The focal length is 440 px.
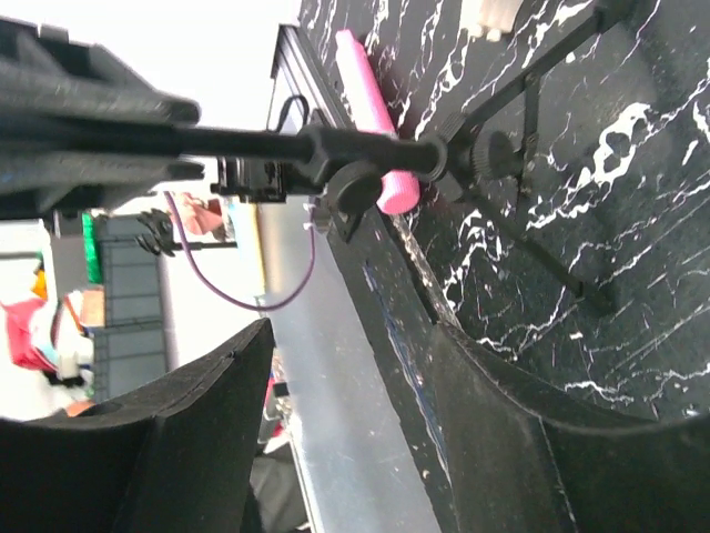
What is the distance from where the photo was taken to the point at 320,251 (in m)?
0.637

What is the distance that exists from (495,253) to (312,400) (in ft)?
1.617

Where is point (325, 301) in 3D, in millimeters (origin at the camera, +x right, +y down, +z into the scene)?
(-44, 44, 633)

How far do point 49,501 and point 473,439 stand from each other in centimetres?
7.8

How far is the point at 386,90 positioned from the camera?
0.437 m

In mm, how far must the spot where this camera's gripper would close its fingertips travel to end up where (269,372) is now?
31

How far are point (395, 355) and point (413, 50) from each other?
296 millimetres

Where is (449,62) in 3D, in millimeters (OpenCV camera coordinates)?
(76, -167, 347)

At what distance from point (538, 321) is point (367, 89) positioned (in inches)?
10.86

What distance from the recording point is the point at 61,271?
0.976 meters

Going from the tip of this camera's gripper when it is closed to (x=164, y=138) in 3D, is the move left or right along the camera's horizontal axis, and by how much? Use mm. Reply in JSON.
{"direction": "left", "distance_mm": 55}

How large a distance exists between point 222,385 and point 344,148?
0.105 metres

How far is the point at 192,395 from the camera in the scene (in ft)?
0.268

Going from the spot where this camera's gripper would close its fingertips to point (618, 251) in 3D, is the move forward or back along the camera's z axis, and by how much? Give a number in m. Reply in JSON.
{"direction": "forward", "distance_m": 0.085}

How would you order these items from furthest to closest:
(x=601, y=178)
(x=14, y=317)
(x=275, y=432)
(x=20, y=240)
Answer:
1. (x=20, y=240)
2. (x=14, y=317)
3. (x=275, y=432)
4. (x=601, y=178)

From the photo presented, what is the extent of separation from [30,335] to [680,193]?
2808 millimetres

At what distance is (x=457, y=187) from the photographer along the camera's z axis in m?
0.205

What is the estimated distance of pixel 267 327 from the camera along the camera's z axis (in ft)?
0.454

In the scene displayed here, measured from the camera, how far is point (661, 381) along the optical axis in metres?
0.218

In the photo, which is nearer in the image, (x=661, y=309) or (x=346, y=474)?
(x=661, y=309)

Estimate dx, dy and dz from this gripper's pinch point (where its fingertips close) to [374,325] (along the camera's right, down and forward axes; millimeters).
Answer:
(23, 43, 348)

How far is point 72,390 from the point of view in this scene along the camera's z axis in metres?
2.429

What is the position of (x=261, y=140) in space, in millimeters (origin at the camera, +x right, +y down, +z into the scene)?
(-33, -46, 154)

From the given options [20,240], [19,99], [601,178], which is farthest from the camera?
[20,240]

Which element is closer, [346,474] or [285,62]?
[346,474]

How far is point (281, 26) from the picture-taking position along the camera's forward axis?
702mm

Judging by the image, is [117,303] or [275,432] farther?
[117,303]
